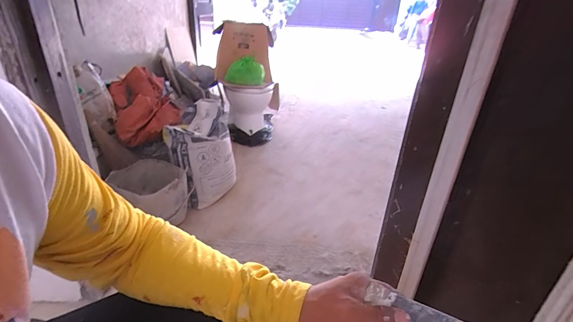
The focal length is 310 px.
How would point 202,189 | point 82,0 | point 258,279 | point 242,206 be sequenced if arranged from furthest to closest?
point 82,0
point 242,206
point 202,189
point 258,279

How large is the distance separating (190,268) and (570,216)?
43.1 centimetres

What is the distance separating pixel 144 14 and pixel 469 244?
2688mm

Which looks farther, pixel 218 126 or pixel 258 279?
pixel 218 126

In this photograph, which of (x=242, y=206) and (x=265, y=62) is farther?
(x=265, y=62)

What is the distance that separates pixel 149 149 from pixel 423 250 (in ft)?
5.212

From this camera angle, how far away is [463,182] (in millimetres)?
415

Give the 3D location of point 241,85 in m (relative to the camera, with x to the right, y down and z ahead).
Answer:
(-0.340, -0.569, 2.301)

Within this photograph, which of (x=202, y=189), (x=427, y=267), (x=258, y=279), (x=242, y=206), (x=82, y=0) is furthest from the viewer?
(x=82, y=0)

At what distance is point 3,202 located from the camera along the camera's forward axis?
0.666 feet

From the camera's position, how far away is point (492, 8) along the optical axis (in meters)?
0.345

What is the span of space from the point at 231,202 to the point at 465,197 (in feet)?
4.794

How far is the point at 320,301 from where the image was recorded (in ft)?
1.018

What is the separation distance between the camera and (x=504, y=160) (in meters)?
0.373

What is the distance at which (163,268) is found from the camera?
1.154 feet

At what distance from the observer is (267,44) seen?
2381 millimetres

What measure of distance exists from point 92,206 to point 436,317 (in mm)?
353

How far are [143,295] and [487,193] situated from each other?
44.6 cm

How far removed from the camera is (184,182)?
1452 millimetres

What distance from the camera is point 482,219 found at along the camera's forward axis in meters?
0.408

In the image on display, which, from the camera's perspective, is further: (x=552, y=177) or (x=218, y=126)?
(x=218, y=126)

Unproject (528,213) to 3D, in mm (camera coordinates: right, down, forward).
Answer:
(293, 64, 370)

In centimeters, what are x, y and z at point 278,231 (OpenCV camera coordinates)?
(-4.0, 34.9, 151.8)
